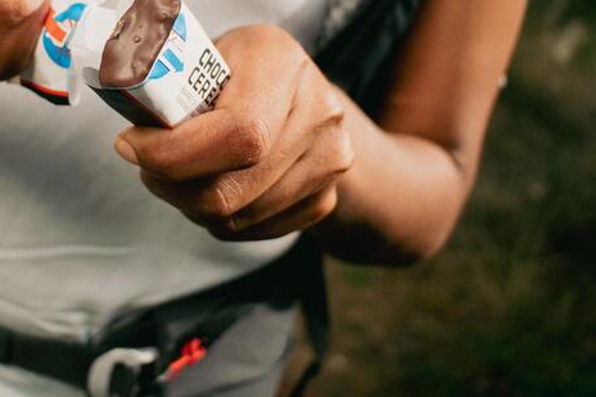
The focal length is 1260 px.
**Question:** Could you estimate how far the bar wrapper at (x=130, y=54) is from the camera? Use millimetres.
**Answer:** 577 mm.

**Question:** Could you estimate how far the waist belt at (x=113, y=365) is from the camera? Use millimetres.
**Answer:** 743 mm.

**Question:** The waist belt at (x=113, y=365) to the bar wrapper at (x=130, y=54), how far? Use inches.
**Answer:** 9.1 in.

